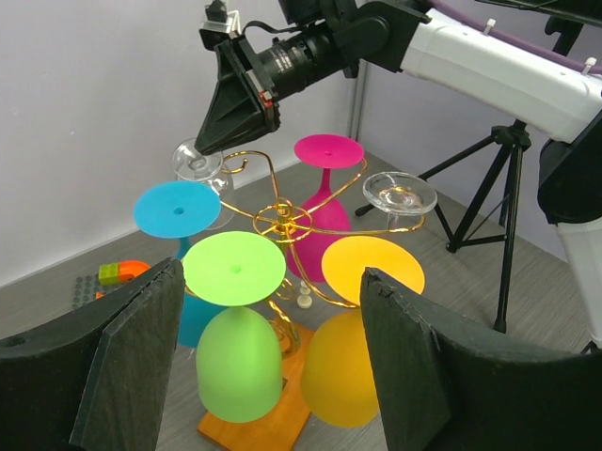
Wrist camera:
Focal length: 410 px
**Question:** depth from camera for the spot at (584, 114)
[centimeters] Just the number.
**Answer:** 37.6

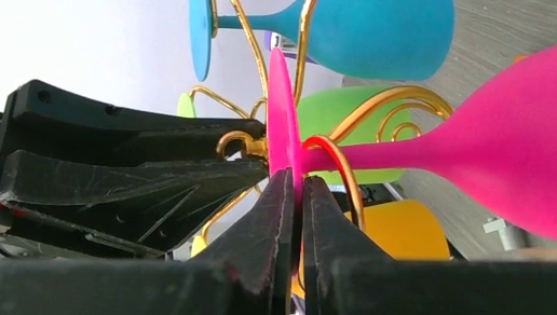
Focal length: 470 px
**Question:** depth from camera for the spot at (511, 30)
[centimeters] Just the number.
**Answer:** 47.6

